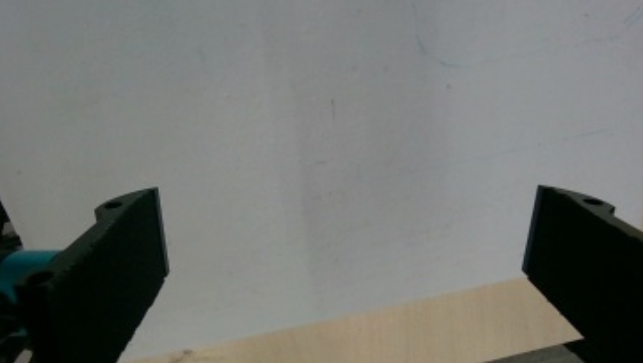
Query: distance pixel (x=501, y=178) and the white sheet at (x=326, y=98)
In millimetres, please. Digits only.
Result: 160
